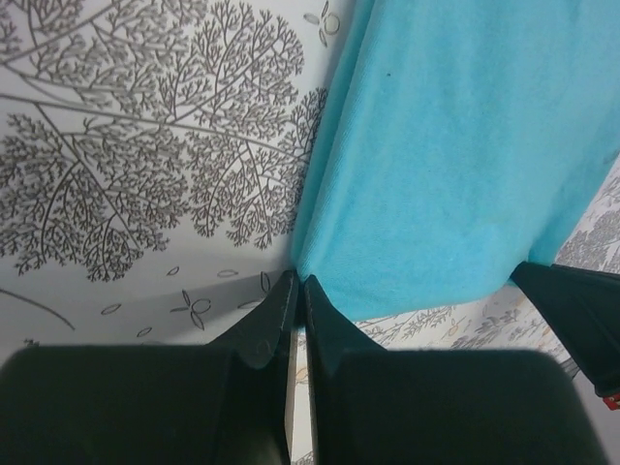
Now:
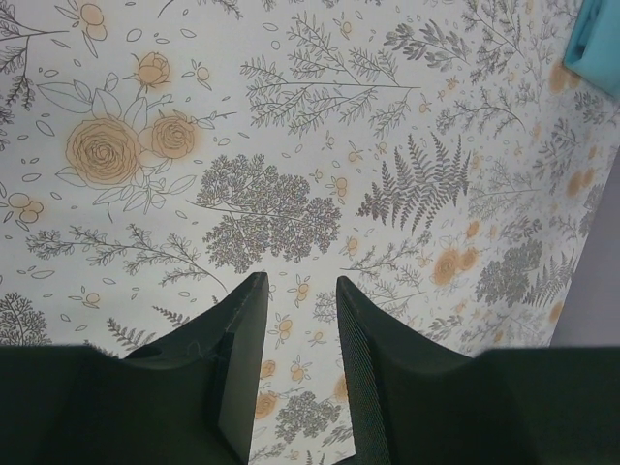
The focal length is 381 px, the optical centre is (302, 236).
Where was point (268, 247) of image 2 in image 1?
[185, 214]
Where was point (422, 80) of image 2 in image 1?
out of view
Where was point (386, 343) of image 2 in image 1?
on the gripper
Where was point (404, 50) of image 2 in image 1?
out of view
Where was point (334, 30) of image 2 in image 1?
out of view
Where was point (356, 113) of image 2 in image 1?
out of view
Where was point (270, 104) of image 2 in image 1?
out of view
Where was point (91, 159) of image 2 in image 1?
out of view
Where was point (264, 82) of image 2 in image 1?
out of view
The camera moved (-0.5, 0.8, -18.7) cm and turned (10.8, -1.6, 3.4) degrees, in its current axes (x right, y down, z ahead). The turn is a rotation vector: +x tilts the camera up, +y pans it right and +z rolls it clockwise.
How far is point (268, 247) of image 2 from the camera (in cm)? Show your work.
Same point in image 1: (185, 214)
Lens distortion: small
With the camera's turn undone = (185, 214) rotated by (-10.8, 1.6, -3.4) degrees = (197, 293)
Parallax in x = 197 − 268 = -71 px
Pixels from centre = 197 − 302 = -105 px
Depth = (focal length × move right − pixels from centre × move ahead) / parallax = (381 × (-0.5) − (-105) × (-18.7)) / (-71) = (-190.5 − 1963.5) / (-71) = -2154 / (-71) = 30.3 cm
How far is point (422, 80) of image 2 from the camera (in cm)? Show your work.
Same point in image 1: out of view, so can't triangulate
Depth ≈ 33.4 cm
